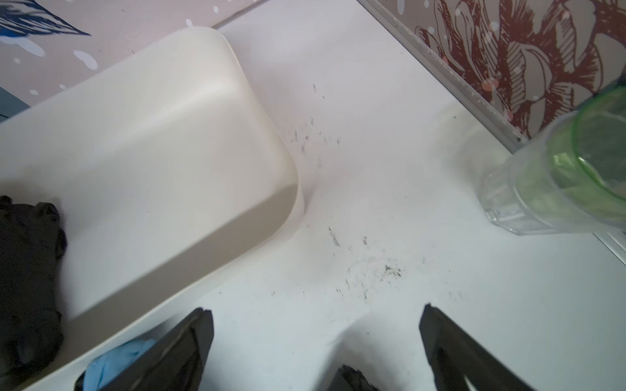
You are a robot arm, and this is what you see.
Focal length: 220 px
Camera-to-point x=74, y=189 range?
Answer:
0.289 meters
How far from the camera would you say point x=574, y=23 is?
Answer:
0.210 meters
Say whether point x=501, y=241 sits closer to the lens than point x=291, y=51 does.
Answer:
yes
